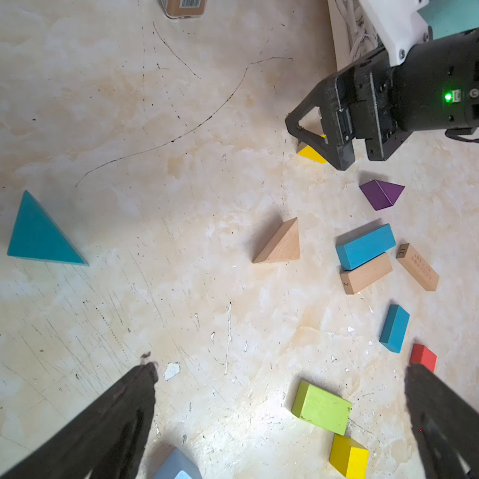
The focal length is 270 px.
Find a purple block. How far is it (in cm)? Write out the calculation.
Position in the image: (382, 193)
Edge pixels: (368, 199), (399, 185)
Size in pixels = sqrt((399 - 368)^2 + (199 - 185)^2) = 34 px
True size ≈ 4.5 cm
Depth = focal length * true size / size in pixels = 270 * 4.5 / 34 = 35.7 cm
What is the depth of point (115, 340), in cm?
20.6
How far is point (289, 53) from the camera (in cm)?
34.4
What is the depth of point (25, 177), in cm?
19.6
